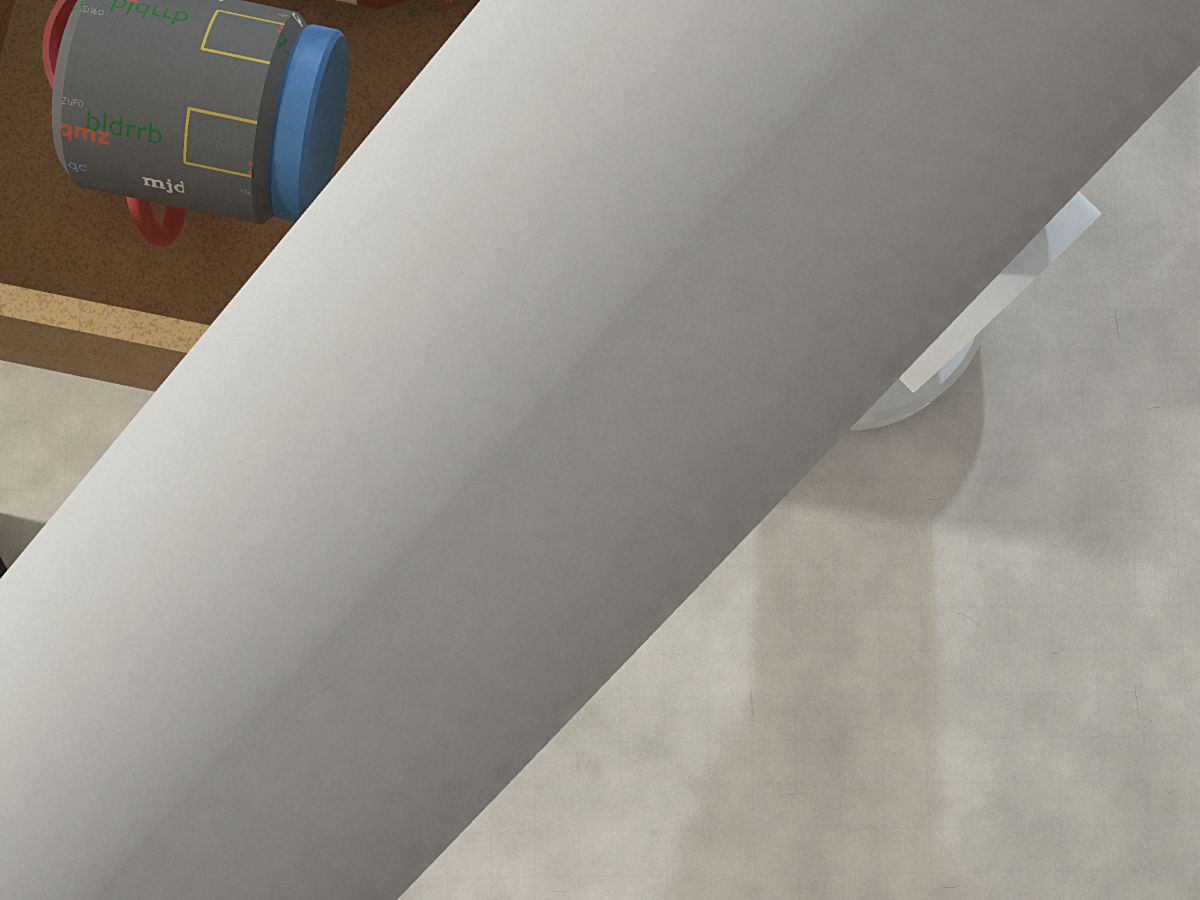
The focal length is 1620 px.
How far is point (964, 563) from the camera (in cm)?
80.3
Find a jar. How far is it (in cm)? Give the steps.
Position in the image: (200, 105)
Opposite edges: (55, 72), (341, 131)
Span in pixels = sqrt((341 - 55)**2 + (131 - 72)**2) = 292 px
Real span ~ 11.9 cm
Distance = focal length * real span / span in pixels = 1620 * 11.9 / 292 = 66.0 cm
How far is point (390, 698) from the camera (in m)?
0.21
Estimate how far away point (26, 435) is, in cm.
81.4
